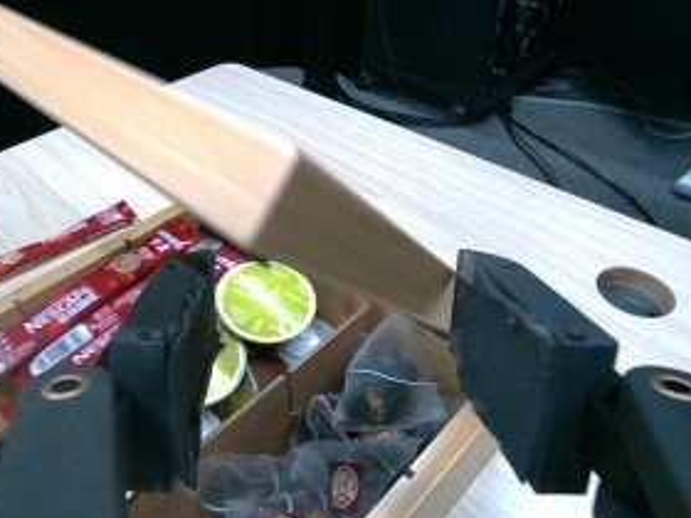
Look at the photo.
Query: The surface at <356, 516> or the surface at <563, 72>, farther from camera?
Result: That would be the surface at <563, 72>.
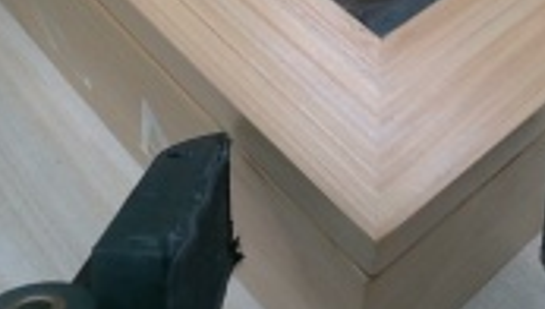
Query: The surface at <477, 11> or the surface at <102, 134>, farther from camera?
Result: That would be the surface at <102, 134>.
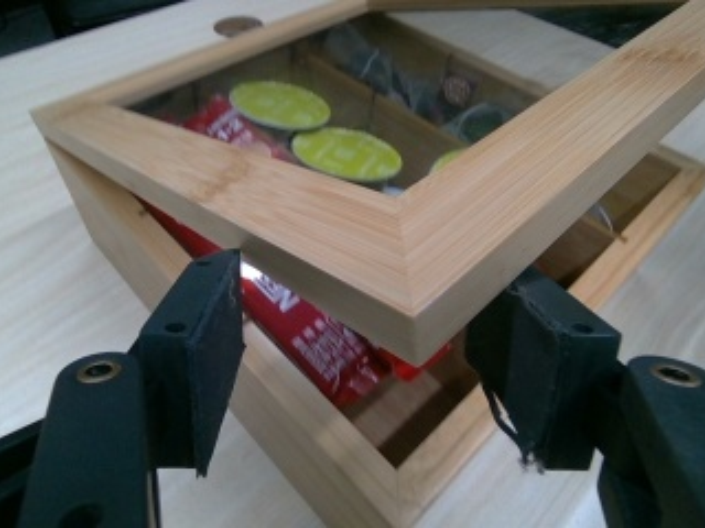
Query: The surface at <5, 370> or the surface at <287, 49>, farther from camera?
Result: That would be the surface at <287, 49>.
